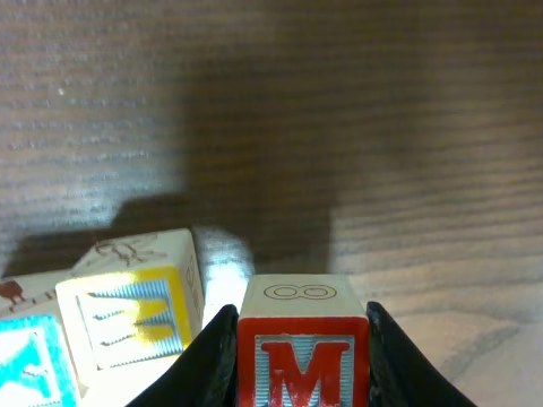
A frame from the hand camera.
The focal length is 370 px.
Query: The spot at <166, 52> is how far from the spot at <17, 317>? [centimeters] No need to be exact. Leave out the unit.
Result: 8
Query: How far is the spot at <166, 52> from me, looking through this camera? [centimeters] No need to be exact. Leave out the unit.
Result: 11
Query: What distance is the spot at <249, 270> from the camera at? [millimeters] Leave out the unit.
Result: 128
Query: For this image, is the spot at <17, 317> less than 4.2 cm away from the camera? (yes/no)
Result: No.
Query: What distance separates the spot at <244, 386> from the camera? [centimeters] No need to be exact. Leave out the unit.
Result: 8
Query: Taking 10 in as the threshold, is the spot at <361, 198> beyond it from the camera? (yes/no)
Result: No.
